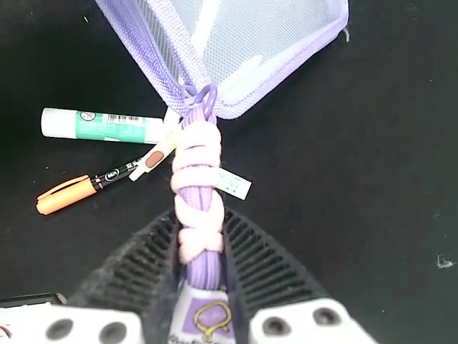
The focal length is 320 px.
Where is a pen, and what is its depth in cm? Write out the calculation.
Position in the image: (80, 188)
Opposite edges: (84, 176), (92, 193)
Size in the image = sqrt((92 - 84)**2 + (193 - 176)**2) = 19 px
Physical size ~ 1.4 cm
Depth = focal length * physical size / size in the image = 320 * 1.4 / 19 = 23.6 cm
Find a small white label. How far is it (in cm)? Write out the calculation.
Position in the image: (232, 184)
Opposite edges: (228, 193), (236, 175)
Size in the image = sqrt((236 - 228)**2 + (193 - 175)**2) = 20 px
Physical size ~ 1.7 cm
Depth = focal length * physical size / size in the image = 320 * 1.7 / 20 = 27.2 cm
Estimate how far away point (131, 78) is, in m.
0.245
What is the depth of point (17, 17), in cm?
22.2
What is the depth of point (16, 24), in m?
0.222
